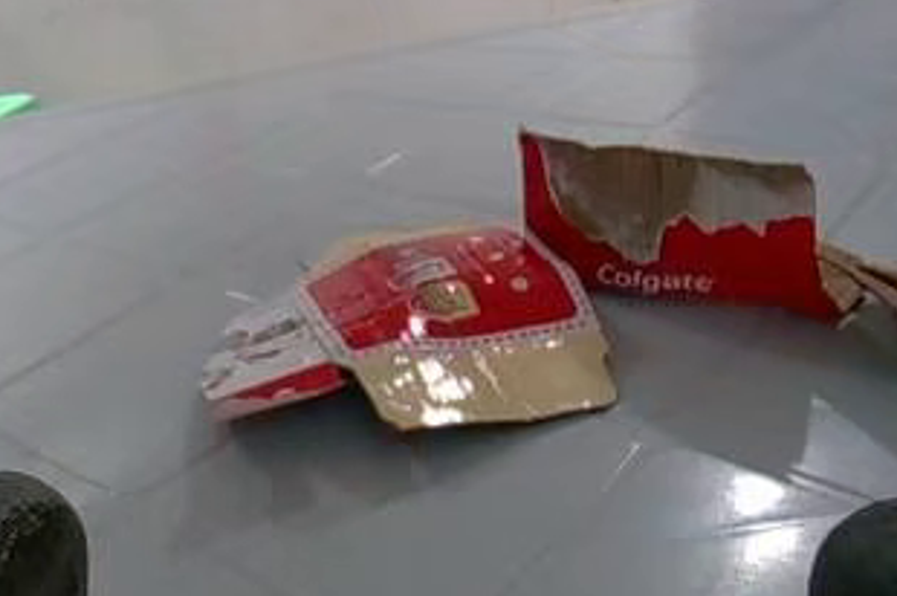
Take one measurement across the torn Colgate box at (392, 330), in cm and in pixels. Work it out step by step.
Real size ≈ 12.0 cm
Edges: (223, 341), (593, 318)
Size in the image = √((593 - 223)² + (341 - 318)²) = 371 px
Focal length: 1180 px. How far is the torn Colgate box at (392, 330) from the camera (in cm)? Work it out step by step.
Distance from the camera = focal length × real size / size in the image = 1180 × 12.0 / 371 = 38.2 cm
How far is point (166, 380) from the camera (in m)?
0.390
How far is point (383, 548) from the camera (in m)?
0.285
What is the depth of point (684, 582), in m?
0.255
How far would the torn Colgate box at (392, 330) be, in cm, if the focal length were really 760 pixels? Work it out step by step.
Distance from the camera = focal length × real size / size in the image = 760 × 12.0 / 371 = 24.6 cm
